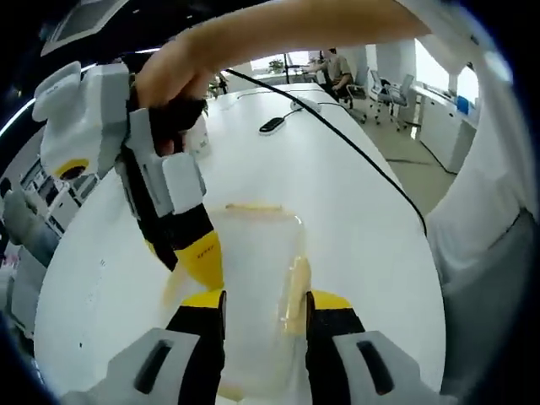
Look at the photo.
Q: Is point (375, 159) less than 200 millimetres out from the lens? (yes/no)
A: No.
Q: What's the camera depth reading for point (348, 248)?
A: 209 millimetres.
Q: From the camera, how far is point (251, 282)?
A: 201 millimetres.
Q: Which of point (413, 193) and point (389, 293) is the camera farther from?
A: Point (413, 193).
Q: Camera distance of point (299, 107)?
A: 619 millimetres.
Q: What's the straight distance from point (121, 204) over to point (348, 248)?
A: 559 millimetres.
